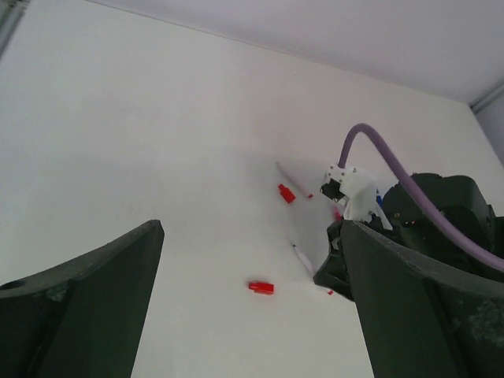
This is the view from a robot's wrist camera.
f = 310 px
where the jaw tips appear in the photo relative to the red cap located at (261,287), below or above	above
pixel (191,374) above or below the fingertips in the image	below
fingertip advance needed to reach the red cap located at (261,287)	8.1 cm
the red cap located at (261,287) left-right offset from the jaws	right: 1.3 cm
